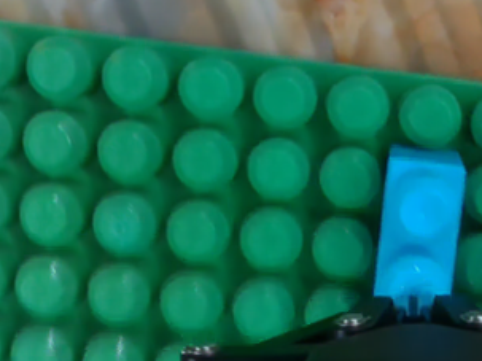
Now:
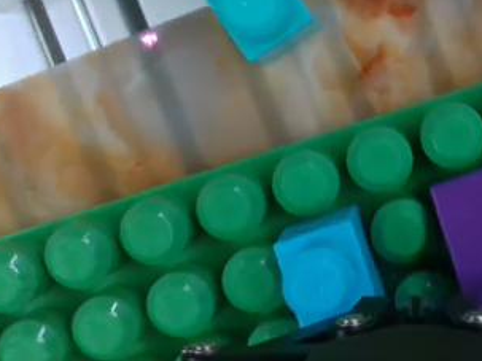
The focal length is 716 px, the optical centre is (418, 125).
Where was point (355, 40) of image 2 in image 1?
out of view
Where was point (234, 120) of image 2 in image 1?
[195, 38]
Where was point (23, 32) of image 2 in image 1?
out of view
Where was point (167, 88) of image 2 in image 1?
[131, 7]
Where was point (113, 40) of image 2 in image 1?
out of view
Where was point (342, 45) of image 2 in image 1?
out of view
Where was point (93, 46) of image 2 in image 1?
out of view
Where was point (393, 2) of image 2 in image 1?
out of view
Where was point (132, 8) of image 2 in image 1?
out of view
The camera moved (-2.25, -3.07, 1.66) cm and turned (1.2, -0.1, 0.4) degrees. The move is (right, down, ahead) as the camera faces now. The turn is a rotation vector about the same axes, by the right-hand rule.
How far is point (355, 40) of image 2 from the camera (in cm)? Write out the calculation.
Match in image 1: out of view, so can't triangulate
Depth by eye: about 32.9 cm
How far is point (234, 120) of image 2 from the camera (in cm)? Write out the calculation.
Match in image 1: (195, 38)
Lens distortion: small
Corrected for the turn = (195, 38) rotated by (-1.2, 0.1, -0.4) degrees = (196, 55)
Shift in y = 55 - 120 = -65 px
Pixels from centre = 55 - 125 = -70 px
Depth = (focal length * move down - pixels from centre * move ahead) / shift = (716 * (-3.07) - (-70) * 1.66) / (-65) = (-2198.12 - (-116.2)) / (-65) = -2081.92 / (-65) = 32.0 cm
